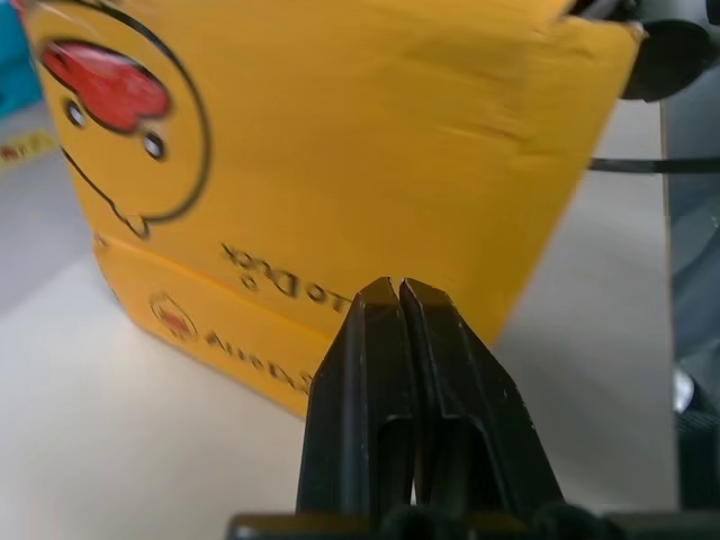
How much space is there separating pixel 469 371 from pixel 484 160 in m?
0.053

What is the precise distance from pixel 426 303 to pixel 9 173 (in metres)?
0.376

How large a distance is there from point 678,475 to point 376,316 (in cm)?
24.8

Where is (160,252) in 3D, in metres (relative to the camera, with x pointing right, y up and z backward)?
(-0.085, 0.008, -0.188)

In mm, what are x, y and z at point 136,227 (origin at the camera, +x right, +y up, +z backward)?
(-93, 18, -184)

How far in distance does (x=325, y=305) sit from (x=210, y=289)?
0.205ft

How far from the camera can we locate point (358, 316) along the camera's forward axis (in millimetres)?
78

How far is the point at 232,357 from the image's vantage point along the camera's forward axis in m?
0.213

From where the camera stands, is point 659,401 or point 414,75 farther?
point 659,401

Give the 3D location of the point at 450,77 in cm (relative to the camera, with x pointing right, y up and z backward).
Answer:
(1.9, 4.2, -9.4)

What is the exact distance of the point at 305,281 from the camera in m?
0.151

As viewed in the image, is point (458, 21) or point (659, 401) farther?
point (659, 401)

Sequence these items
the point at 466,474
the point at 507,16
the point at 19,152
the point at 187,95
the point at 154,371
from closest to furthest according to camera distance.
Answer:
the point at 466,474
the point at 507,16
the point at 187,95
the point at 154,371
the point at 19,152

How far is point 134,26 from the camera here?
0.120m

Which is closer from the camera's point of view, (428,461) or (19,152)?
(428,461)

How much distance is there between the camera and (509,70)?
0.091m

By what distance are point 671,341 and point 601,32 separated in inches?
11.09

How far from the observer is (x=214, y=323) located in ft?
0.650

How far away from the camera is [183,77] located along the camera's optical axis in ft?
0.412

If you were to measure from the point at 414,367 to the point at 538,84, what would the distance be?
0.201 feet

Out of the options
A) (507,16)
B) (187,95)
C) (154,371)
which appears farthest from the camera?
(154,371)

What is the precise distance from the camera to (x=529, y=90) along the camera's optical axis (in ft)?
0.295

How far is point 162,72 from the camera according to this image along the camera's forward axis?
12.9 centimetres
